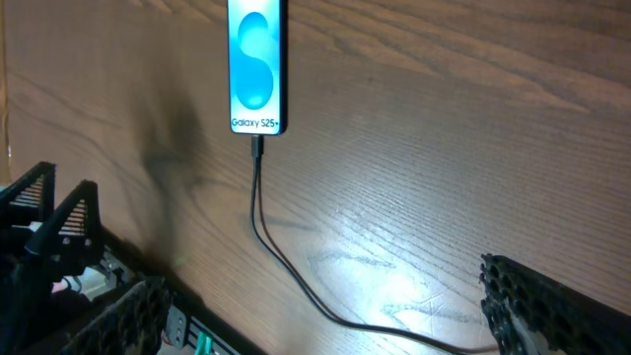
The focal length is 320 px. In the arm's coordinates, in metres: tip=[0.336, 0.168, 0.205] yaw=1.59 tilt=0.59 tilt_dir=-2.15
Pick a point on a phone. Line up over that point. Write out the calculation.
Phone: at (257, 16)
Going straight down, the gripper lands at: (431, 191)
Offset right in the image ≈ -0.178 m
Offset up in the image ≈ 0.173 m
Image right, in the arm's axes = (cos(yaw), sin(yaw)) = (cos(1.59), sin(1.59)) = (-0.019, 1.000)
Image up, in the arm's axes = (-sin(yaw), cos(yaw)) = (-1.000, -0.019)
Move = offset right · image right + offset up · image up = -0.178 · (-0.019, 1.000) + 0.173 · (-1.000, -0.019) = (-0.170, -0.181) m
Goal = tip + move = (0.336, 0.168) + (-0.170, -0.181) = (0.166, -0.013) m
Length of the move = √((-0.170)² + (-0.181)²) = 0.248 m
Lined up already (within 0.02 m)? 0.248 ≥ 0.02, so no
